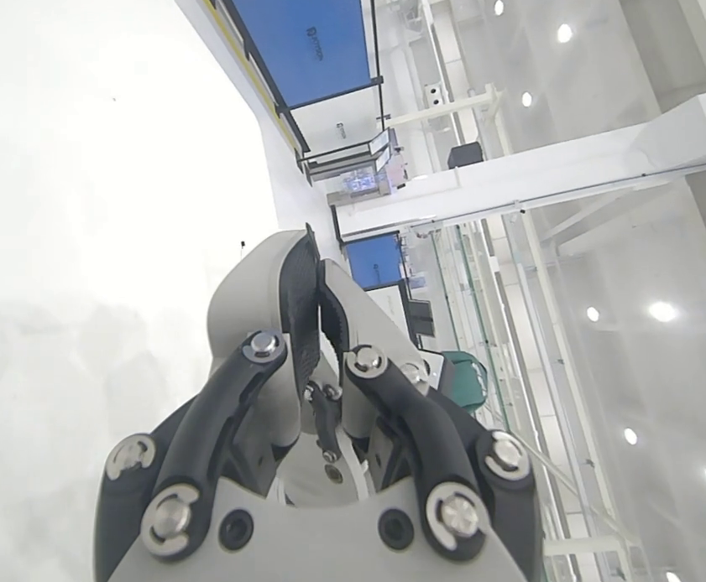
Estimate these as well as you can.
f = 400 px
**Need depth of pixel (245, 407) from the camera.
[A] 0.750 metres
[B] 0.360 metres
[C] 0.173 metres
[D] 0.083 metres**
D

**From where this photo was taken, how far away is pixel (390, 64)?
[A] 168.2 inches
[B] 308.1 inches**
A

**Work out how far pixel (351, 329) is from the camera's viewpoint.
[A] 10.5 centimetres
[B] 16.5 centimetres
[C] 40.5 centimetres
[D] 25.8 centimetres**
A

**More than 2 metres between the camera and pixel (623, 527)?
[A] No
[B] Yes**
B

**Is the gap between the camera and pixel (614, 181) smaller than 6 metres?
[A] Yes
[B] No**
A

